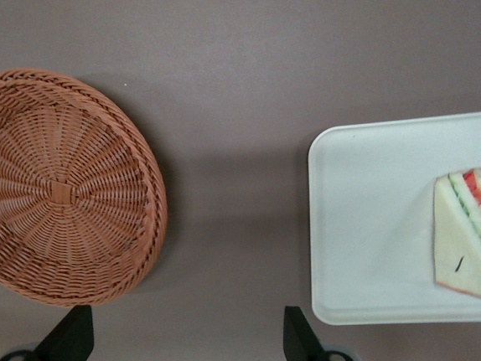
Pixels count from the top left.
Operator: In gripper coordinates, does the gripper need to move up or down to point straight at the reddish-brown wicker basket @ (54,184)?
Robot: up
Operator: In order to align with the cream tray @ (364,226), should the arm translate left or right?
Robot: right
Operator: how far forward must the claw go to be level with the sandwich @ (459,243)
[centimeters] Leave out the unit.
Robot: 18.9
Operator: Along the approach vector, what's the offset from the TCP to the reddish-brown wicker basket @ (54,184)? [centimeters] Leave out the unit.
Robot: 26.7
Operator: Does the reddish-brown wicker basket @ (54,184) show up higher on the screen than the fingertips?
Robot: yes
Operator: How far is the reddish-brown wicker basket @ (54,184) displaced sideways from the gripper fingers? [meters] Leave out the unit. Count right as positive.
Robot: -0.195
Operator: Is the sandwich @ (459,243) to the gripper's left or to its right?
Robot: right
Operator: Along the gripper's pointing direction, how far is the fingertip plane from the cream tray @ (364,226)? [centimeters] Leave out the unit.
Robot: 24.2
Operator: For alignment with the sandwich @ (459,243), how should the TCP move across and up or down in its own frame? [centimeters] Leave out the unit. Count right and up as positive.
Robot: 28.2, -2.1
